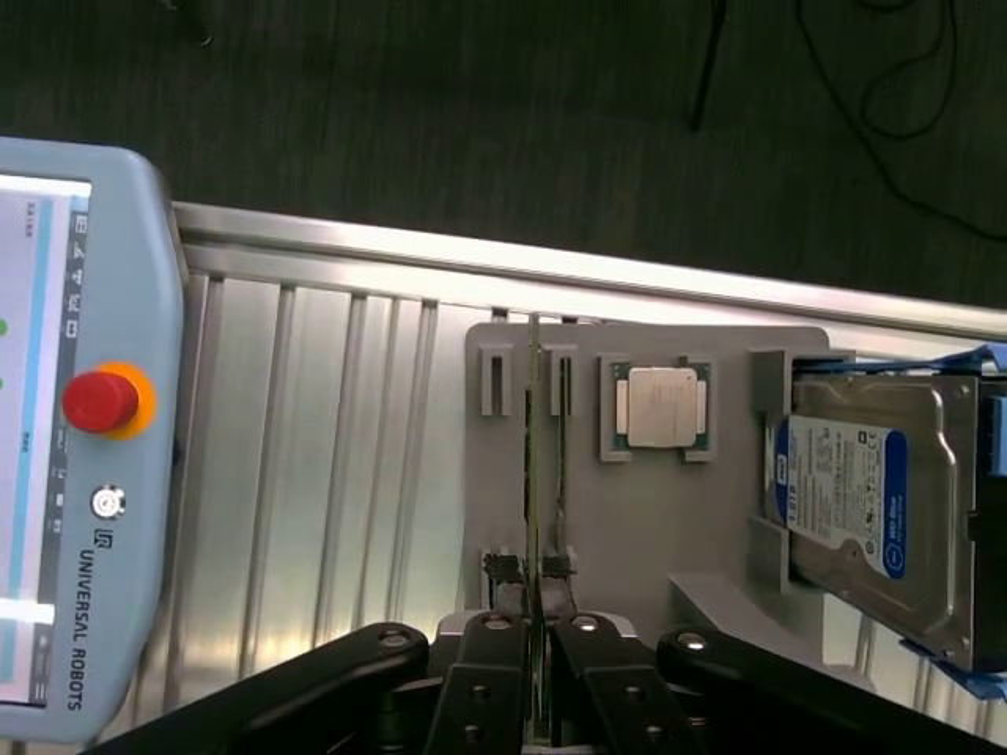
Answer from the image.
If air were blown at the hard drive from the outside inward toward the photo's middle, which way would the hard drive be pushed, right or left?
left
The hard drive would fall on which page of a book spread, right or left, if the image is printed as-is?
right
